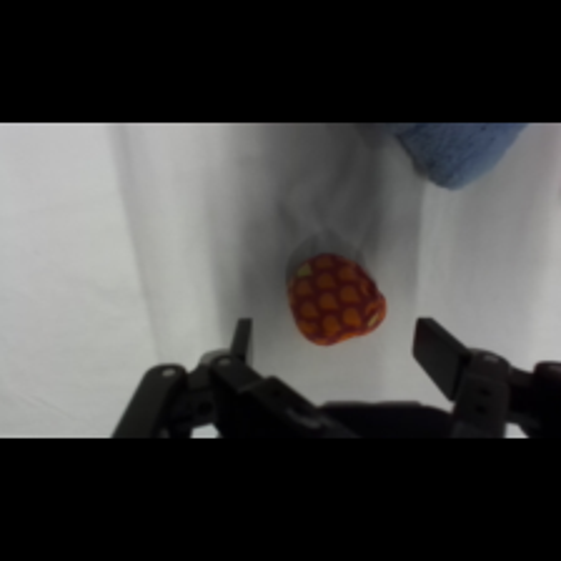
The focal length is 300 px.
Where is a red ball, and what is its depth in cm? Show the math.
Location: (334, 299)
Endpoints: (320, 253), (349, 339)
Span in pixels = √((349 − 320)² + (339 − 253)²) = 91 px
Real span ≈ 6.2 cm
Depth = focal length × real span ÷ span in pixels = 300 × 6.2 ÷ 91 = 20.4 cm
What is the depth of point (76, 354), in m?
0.27
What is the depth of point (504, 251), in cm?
22.3
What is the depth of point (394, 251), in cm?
22.6
